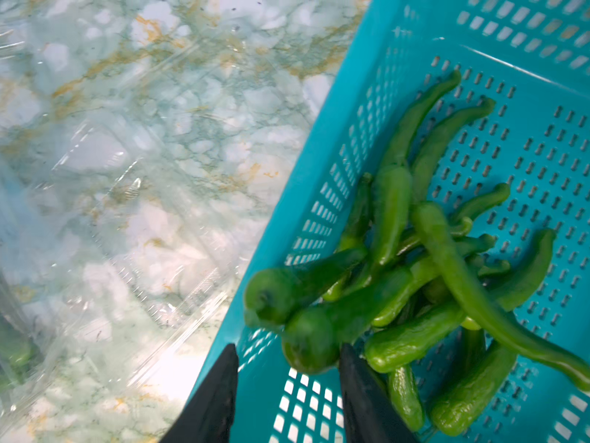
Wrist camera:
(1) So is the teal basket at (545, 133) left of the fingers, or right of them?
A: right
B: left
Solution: A: right
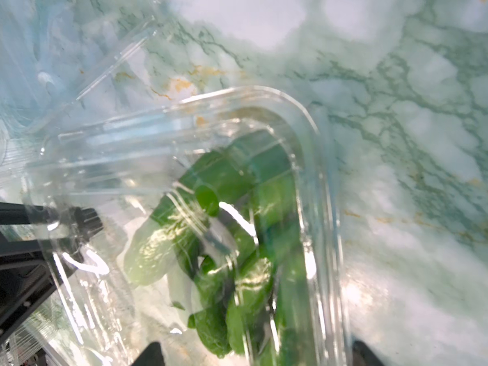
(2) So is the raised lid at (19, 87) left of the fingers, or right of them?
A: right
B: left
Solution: B: left
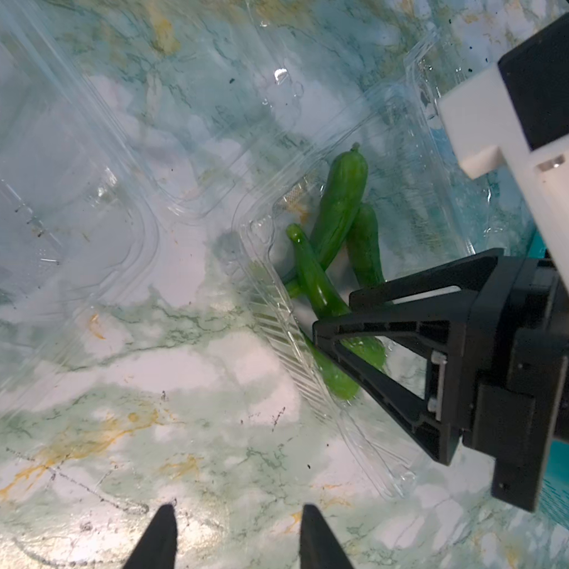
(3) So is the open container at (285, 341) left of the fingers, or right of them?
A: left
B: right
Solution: B: right
